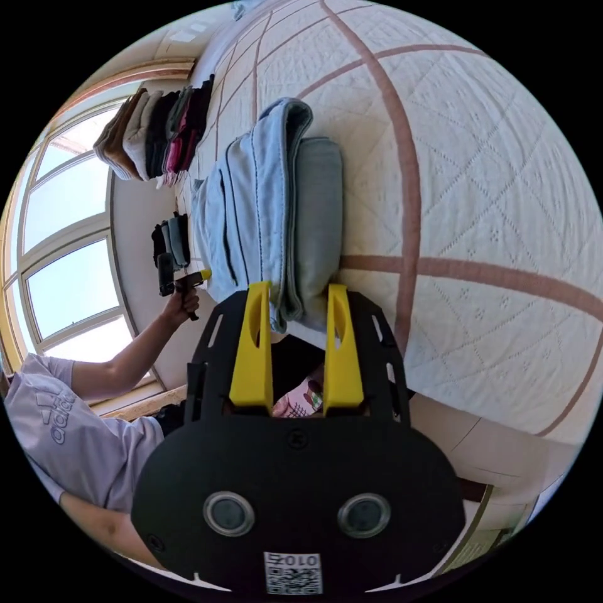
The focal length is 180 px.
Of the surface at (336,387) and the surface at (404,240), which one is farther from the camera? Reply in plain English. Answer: Between the surface at (404,240) and the surface at (336,387), the more distant from the lens is the surface at (404,240).
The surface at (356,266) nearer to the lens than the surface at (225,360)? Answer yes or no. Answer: No
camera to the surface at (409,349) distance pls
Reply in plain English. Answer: Relative to the camera, the surface at (409,349) sits at a depth of 129 mm.
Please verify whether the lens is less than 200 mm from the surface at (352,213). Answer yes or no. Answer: Yes
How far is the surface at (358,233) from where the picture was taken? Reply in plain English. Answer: The z-distance from the camera to the surface at (358,233) is 129 mm.
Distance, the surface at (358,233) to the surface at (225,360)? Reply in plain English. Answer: Between the surface at (358,233) and the surface at (225,360), the distance is 127 mm.
